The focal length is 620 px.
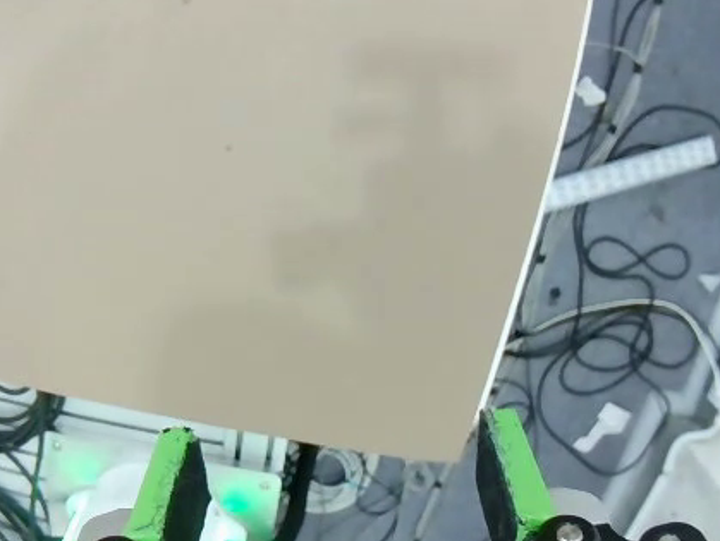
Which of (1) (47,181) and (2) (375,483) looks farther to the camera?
(2) (375,483)

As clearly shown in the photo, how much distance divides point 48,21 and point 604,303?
1.15 metres

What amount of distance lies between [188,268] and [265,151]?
8.6 cm

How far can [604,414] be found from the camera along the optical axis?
130.0 centimetres

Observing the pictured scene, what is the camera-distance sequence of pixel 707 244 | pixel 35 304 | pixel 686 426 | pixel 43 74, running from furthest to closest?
pixel 686 426 → pixel 707 244 → pixel 35 304 → pixel 43 74

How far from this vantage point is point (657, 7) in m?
1.04

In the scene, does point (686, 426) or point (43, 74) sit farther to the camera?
point (686, 426)

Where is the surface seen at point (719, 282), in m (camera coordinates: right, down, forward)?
(0.795, 0.017, 1.221)

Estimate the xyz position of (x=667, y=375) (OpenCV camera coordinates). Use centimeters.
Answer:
(69.9, 22.8, 128.0)

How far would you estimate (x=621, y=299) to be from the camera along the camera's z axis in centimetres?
121.9

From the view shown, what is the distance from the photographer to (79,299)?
14.59 inches

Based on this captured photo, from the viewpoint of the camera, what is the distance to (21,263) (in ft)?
1.18

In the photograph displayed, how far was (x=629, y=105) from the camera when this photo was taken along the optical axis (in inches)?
43.37

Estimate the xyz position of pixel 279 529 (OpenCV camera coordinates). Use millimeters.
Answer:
(-82, 267, 600)

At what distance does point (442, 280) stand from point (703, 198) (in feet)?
3.41

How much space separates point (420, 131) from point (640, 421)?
1.21 m

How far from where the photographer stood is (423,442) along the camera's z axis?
41.8 centimetres

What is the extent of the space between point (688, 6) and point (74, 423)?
1254 mm

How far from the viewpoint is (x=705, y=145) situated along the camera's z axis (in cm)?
112.9

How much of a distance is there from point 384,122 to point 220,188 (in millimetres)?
102

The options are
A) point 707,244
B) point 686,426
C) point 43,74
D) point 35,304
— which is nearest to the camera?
point 43,74

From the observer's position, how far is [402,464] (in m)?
1.31

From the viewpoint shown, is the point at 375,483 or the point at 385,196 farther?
the point at 375,483
